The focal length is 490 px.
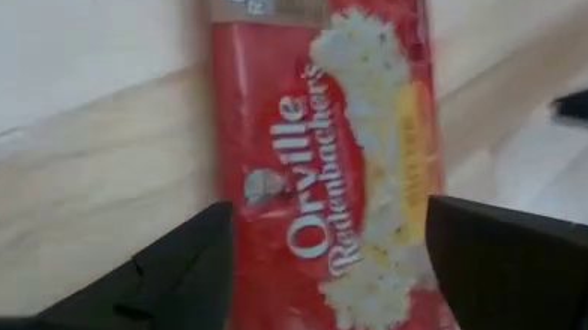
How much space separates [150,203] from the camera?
0.146 m

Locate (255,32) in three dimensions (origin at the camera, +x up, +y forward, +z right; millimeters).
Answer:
(45, 160, -13)

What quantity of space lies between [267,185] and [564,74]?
252mm

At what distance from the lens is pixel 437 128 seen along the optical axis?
0.216 metres

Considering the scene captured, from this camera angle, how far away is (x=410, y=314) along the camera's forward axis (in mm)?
198

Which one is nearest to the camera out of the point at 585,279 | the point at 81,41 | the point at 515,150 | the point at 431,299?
the point at 585,279

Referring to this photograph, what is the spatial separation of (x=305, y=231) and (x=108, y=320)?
11.1cm

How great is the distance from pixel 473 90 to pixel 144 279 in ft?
0.731

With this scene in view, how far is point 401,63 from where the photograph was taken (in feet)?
0.664

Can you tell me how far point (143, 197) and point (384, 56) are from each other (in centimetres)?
11.1

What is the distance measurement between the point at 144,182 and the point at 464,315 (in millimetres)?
96

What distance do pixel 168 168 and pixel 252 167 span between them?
0.027m

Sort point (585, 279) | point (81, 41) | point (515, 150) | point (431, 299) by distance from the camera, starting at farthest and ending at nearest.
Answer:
point (515, 150) > point (431, 299) > point (81, 41) > point (585, 279)

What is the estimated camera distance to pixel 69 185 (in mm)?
133

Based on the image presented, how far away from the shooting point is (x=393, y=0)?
203 mm

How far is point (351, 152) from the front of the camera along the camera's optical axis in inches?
7.21

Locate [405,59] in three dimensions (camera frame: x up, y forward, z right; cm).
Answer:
(4.5, 20.5, 4.7)

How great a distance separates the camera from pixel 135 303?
6.5 cm

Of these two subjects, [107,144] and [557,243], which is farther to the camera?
[107,144]

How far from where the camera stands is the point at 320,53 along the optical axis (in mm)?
176

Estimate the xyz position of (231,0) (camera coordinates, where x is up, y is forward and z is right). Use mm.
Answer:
(54, 156, -20)

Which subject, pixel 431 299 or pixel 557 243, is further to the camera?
pixel 431 299

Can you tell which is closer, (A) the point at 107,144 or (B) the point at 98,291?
(B) the point at 98,291
